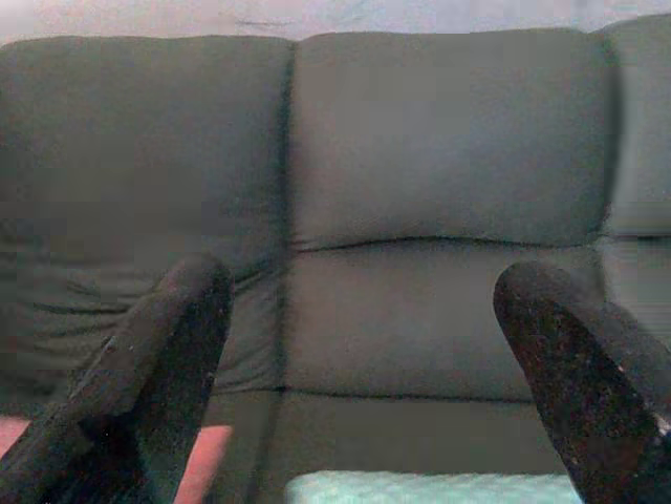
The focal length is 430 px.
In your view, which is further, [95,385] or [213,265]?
[213,265]

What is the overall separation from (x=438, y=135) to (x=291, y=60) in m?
0.27

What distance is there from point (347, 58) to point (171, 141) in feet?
0.98

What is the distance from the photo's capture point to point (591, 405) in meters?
0.07

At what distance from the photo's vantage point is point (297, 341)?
703 millimetres

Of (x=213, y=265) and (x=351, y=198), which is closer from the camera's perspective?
(x=213, y=265)

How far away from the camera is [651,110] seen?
624 millimetres

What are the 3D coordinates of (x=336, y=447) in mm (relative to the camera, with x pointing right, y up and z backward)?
(-5, -269, -581)

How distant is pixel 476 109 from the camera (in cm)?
62.0

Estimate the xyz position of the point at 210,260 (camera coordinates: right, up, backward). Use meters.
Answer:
(-0.029, -0.002, -0.096)

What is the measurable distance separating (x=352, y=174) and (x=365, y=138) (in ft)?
0.19

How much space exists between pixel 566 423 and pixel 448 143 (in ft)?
1.96

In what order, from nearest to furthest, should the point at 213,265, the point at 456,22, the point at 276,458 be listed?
the point at 213,265, the point at 276,458, the point at 456,22

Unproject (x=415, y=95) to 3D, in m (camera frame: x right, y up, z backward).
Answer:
(0.113, 0.235, -0.626)

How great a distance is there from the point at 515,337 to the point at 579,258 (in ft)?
2.26

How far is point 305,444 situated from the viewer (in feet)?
1.94

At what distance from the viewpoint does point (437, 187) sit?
0.65m

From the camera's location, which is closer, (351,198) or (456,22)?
(351,198)

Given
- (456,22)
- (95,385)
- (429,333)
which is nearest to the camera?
(95,385)

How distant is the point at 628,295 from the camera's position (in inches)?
26.26

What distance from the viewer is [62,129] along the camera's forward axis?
61.7 cm

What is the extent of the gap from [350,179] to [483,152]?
0.20 m

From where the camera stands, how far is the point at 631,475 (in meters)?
0.06
